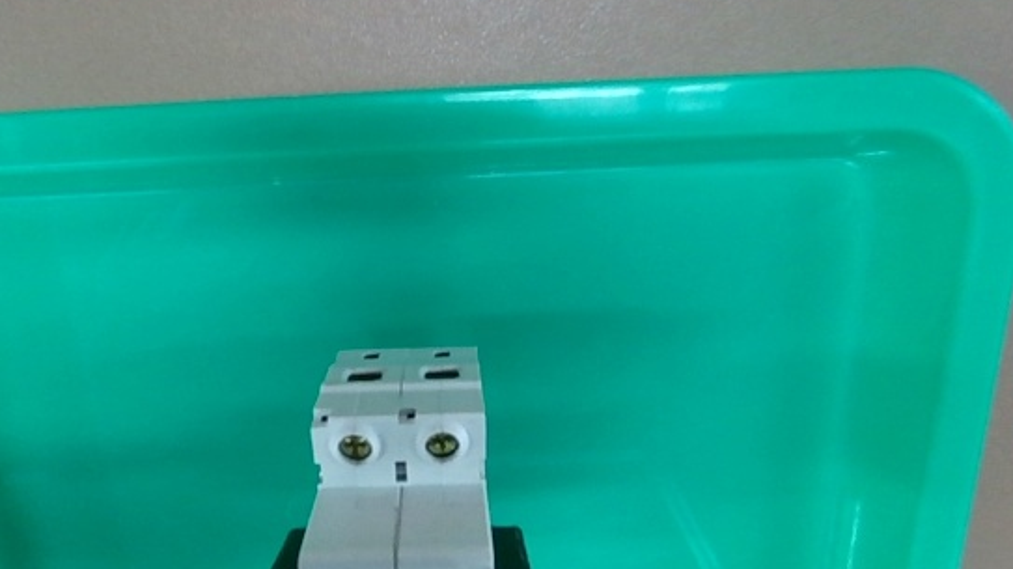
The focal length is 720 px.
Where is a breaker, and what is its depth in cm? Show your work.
Location: (396, 560)
Edge pixels: (302, 549), (491, 545)
Apparent size = sqrt((491 - 302)^2 + (549 - 545)^2) = 189 px
Physical size: about 3.5 cm
Depth = focal length * physical size / apparent size = 720 * 3.5 / 189 = 13.3 cm
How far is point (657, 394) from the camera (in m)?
0.228
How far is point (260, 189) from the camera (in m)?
0.208
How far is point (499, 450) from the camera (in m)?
0.234
